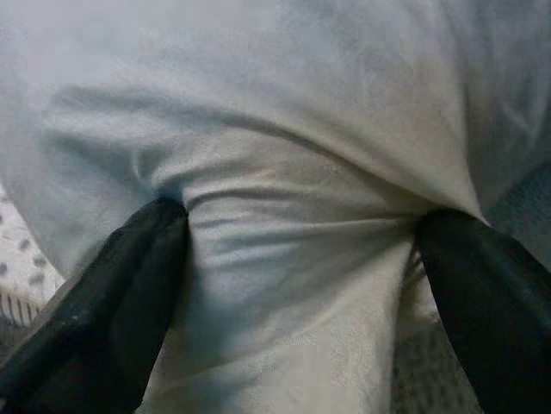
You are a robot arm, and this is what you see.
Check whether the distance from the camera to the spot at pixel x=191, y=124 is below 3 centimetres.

No.

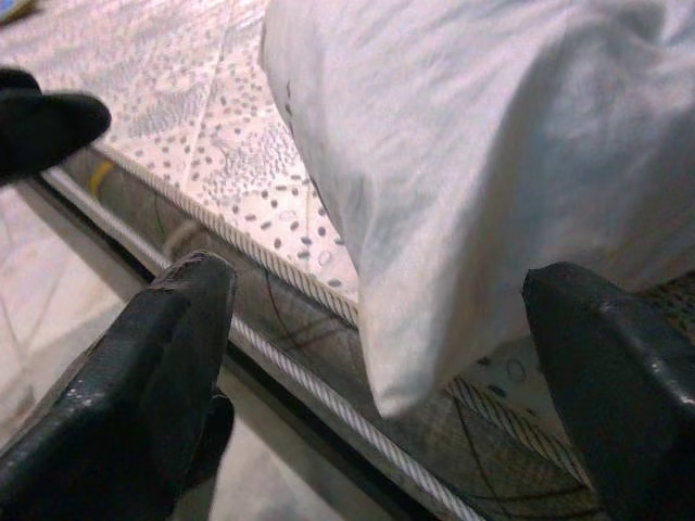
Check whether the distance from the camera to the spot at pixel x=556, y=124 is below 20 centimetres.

Yes.

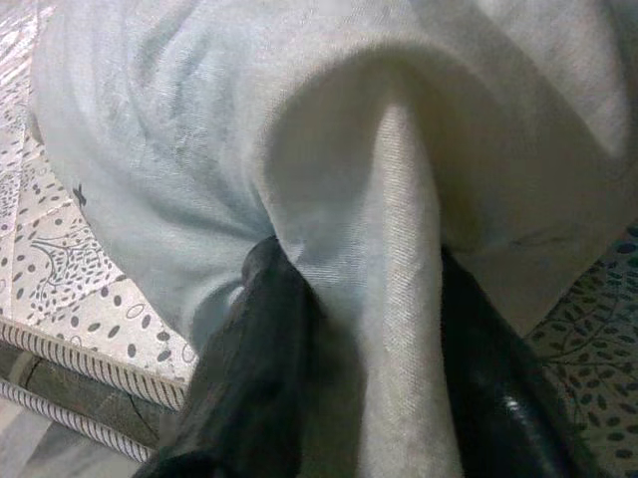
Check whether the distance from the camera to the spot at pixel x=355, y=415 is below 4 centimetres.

No.

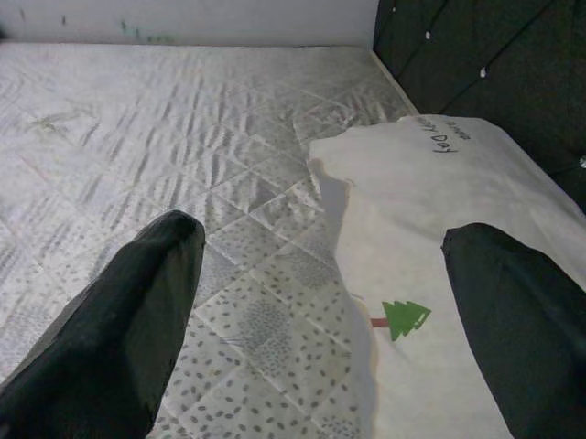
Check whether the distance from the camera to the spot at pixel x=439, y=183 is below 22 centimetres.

No.

